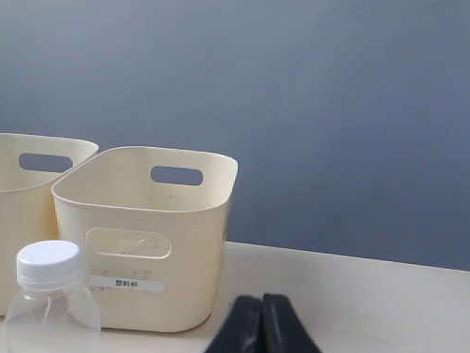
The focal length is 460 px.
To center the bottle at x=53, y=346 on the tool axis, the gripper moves 135mm to the left and 121mm down.
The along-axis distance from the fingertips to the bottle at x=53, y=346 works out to 153mm.
